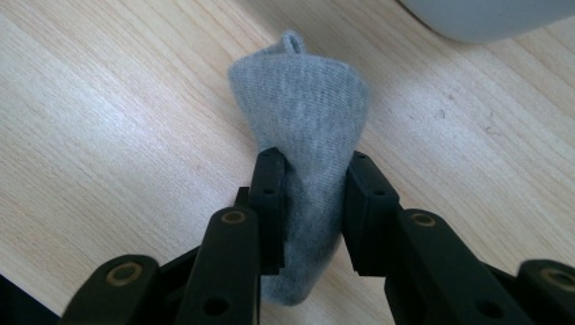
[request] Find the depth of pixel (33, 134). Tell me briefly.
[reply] Roughly 4.9 inches from the viewpoint.
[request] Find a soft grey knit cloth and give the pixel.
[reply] (303, 107)
